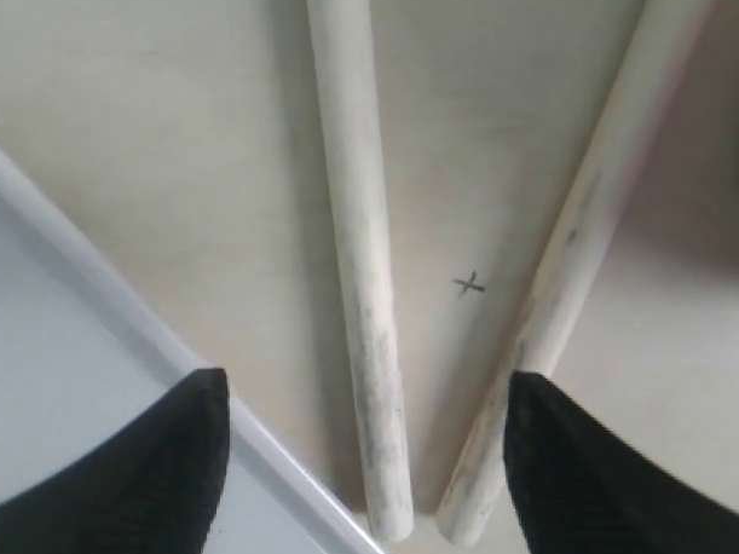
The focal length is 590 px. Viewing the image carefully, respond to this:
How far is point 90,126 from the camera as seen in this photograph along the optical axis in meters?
0.144

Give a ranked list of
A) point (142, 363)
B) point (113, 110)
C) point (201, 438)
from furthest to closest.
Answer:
point (142, 363), point (113, 110), point (201, 438)

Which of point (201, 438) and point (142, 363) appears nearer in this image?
point (201, 438)

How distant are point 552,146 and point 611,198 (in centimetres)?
2.1

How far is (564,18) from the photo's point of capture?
0.144 m

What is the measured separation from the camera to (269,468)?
0.184 metres

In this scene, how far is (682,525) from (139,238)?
0.439 feet

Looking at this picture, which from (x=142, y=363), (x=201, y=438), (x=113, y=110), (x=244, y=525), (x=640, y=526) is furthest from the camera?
(x=244, y=525)

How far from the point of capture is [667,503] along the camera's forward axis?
75 millimetres

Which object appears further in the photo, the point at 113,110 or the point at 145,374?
the point at 145,374

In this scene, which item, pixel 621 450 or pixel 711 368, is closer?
pixel 621 450

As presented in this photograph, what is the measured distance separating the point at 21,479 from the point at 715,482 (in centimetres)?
21.9

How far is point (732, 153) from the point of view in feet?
0.527

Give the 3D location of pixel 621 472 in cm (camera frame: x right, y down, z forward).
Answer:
(3.4, 2.7, 8.3)

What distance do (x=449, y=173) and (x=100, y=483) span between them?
110 mm

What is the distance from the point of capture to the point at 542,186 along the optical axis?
160mm

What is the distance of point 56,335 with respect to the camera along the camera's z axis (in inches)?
6.39

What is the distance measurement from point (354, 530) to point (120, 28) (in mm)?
153

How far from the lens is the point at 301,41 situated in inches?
5.54

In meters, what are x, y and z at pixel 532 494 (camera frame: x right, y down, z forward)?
(0.028, 0.038, 0.106)

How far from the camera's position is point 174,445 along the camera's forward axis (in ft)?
0.295

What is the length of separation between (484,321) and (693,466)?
92mm

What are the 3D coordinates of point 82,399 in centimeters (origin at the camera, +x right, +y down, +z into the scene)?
(-8.1, 3.4, 17.0)
